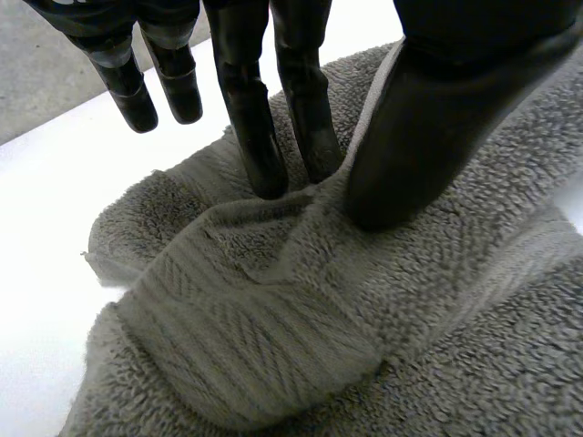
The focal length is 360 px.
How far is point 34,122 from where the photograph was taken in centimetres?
51.6

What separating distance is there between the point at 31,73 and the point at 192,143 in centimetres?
29.3

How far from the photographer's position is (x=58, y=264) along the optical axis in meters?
0.302

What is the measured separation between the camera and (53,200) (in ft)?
1.201

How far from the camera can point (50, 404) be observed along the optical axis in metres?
0.221

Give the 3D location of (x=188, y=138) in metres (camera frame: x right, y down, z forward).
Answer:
(-0.122, -0.097, 0.416)

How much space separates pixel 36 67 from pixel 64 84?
0.120ft

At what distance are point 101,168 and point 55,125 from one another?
0.568ft

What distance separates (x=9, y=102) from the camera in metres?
0.492

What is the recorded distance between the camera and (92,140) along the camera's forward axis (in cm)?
44.5

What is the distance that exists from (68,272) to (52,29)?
40.3 cm

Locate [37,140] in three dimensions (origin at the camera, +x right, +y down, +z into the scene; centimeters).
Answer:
(-33.8, -10.8, 47.0)

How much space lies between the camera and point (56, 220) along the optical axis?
1.125 feet

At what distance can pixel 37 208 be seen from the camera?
1.182 ft

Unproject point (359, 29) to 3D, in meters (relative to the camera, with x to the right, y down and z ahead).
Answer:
(0.102, -0.294, 0.544)

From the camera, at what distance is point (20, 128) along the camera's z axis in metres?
0.508
